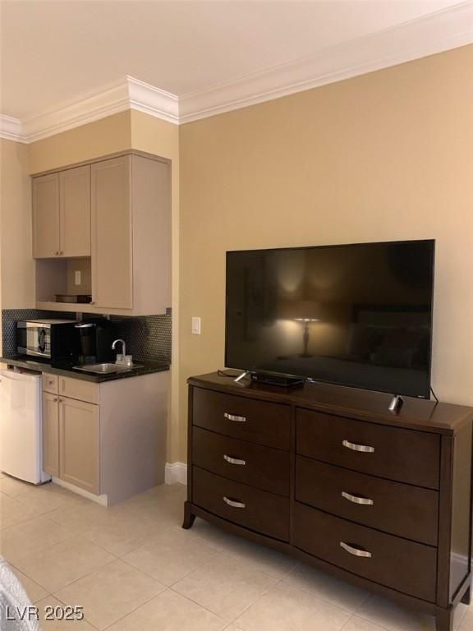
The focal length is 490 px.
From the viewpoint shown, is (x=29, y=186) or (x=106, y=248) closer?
(x=106, y=248)

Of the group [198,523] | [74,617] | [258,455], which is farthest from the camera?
[198,523]

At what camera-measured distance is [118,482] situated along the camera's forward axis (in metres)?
3.33

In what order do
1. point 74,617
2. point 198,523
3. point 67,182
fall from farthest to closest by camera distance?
1. point 67,182
2. point 198,523
3. point 74,617

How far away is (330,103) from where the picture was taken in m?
2.80

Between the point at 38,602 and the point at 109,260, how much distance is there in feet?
6.85

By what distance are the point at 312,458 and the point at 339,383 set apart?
392 mm

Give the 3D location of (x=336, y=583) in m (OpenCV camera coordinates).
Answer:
(0.50, 1.34, 2.45)

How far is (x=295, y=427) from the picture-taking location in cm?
242

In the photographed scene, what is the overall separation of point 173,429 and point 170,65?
8.08ft

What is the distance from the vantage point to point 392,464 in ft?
6.91

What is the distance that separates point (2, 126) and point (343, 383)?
3.42 metres

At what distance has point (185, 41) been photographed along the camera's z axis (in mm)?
2662

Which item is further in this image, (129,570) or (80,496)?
(80,496)

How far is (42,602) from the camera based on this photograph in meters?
2.28

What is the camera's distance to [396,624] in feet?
7.07

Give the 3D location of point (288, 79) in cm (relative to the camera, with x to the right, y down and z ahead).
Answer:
(31, -141, 293)

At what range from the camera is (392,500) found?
6.92 feet

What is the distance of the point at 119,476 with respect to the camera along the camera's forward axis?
333 cm

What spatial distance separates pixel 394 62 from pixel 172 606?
2.90 m

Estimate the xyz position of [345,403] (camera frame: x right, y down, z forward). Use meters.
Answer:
(0.51, 0.42, 2.31)

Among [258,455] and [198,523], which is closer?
[258,455]

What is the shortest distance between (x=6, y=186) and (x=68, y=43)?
1675 mm
